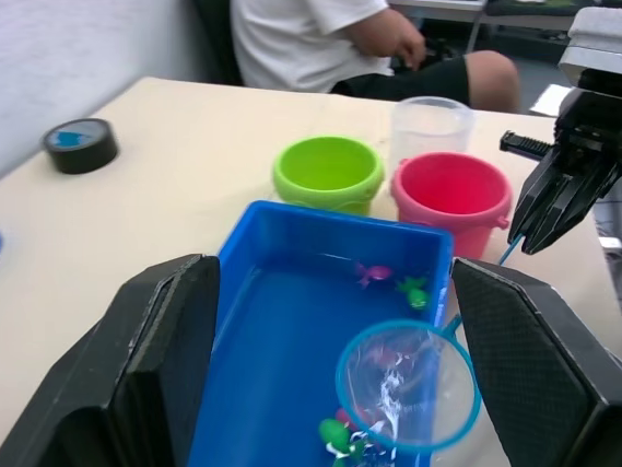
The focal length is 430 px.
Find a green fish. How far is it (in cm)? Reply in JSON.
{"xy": [418, 298], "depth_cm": 38.0}
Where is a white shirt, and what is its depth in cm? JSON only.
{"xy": [292, 44], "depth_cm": 94.1}
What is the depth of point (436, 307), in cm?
31.0
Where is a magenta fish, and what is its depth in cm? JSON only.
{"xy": [376, 272], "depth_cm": 41.1}
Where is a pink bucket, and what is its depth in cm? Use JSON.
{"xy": [427, 190], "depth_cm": 45.2}
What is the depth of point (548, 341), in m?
0.064
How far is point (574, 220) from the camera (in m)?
0.264
